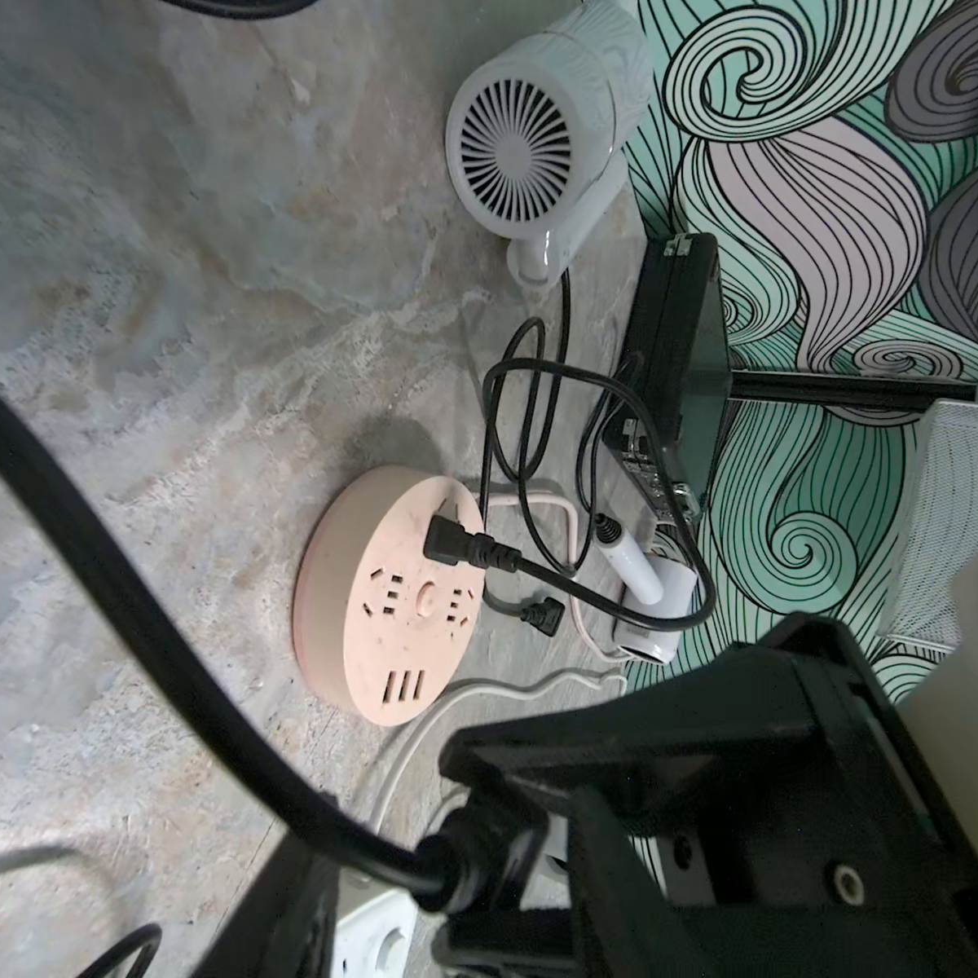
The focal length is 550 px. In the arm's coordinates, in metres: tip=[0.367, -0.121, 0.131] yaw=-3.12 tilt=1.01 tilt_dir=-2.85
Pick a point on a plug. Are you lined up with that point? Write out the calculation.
Plug: pixel (449, 869)
Where the gripper would land if lowered straight down: (101, 625)
Offset right in the image ≈ -0.004 m
Offset up in the image ≈ -0.007 m
Image right, in the arm's axes = (cos(yaw), sin(yaw)) = (cos(-3.12), sin(-3.12)) = (-1.000, -0.022)
Image up, in the arm's axes = (-sin(yaw), cos(yaw)) = (0.022, -1.000)
Move = offset right × image right + offset up × image up = -0.004 × (-1.000, -0.022) + (-0.007) × (0.022, -1.000) = (0.004, 0.007) m
New position = tip + move = (0.367, -0.121) + (0.004, 0.007) = (0.371, -0.114) m
Length of the move = √(0.004² + 0.007²) = 0.008 m
Lined up (within 0.02 m)? 0.008 < 0.02, so yes
